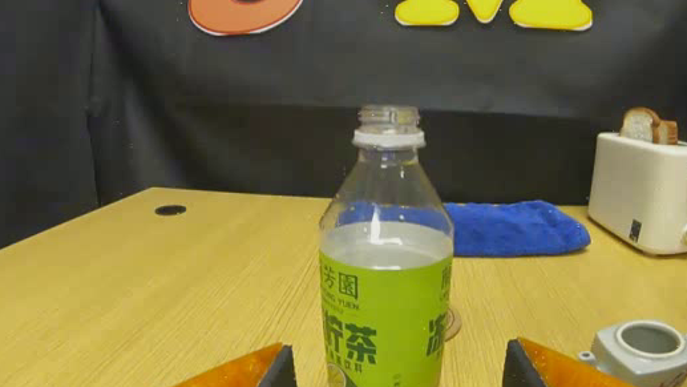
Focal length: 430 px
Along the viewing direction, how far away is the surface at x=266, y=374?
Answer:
That's 12.6 cm.
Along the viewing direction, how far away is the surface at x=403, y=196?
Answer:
That's 16.1 cm.
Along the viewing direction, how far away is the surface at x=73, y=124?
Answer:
That's 76.8 cm.
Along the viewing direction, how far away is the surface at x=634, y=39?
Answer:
That's 53.6 cm.
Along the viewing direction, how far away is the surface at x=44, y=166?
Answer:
That's 71.9 cm.
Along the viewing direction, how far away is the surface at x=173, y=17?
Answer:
That's 74.5 cm.
